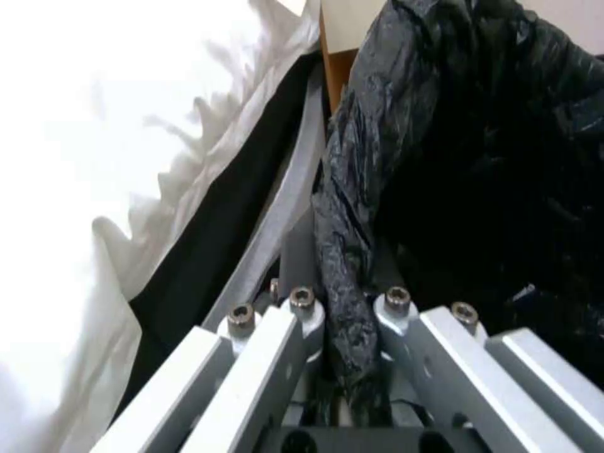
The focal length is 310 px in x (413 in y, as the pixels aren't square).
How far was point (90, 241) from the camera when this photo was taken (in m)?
0.238

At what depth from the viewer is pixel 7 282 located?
0.626ft

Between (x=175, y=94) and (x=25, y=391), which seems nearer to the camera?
(x=25, y=391)

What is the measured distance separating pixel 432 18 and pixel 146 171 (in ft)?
0.891

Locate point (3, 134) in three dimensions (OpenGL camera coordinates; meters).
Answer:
(-0.199, 0.046, -0.200)

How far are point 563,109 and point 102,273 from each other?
318 mm

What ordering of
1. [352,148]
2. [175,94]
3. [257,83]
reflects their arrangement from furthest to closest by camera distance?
[257,83]
[175,94]
[352,148]

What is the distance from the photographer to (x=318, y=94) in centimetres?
92.2

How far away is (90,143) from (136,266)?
99mm

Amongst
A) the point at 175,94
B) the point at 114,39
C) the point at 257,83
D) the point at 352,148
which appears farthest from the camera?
the point at 257,83

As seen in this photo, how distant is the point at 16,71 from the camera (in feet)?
0.709

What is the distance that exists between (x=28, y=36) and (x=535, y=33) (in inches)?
13.13

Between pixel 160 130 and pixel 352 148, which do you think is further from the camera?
pixel 160 130

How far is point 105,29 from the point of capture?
28.3 centimetres

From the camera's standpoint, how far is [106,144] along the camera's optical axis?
0.865 ft

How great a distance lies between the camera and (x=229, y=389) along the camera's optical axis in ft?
0.231

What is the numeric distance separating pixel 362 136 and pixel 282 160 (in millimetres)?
617

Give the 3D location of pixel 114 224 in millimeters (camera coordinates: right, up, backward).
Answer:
(-163, 1, -263)

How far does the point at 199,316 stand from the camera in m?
0.474

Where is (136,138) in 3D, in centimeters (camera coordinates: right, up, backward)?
(-16.1, 6.3, -29.4)

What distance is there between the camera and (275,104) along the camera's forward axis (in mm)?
683

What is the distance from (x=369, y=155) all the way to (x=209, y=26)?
1.219ft

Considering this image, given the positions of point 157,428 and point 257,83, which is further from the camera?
point 257,83
